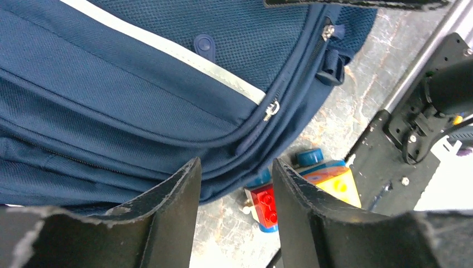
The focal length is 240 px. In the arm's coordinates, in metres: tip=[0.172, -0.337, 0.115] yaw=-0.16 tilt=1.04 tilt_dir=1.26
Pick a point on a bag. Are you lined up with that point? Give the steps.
Bag: at (148, 84)
Spot straight below the gripper: (229, 165)
Offset right in the picture ≈ -0.055 m
Offset up in the picture ≈ 0.050 m
Picture right, in the arm's axes = (cos(yaw), sin(yaw)) = (cos(-0.16), sin(-0.16)) = (0.987, -0.159)
Picture up, in the arm's axes = (-sin(yaw), cos(yaw)) = (0.159, 0.987)
Move = offset right * picture right + offset up * picture up = -0.055 * (0.987, -0.159) + 0.050 * (0.159, 0.987) = (-0.046, 0.058) m
New position = tip + move = (0.172, -0.337) + (-0.046, 0.058) = (0.126, -0.279) m
Distance to move = sqrt((-0.046)^2 + 0.058^2) = 0.074 m
Lined up (within 0.02 m)? 0.074 >= 0.02, so no
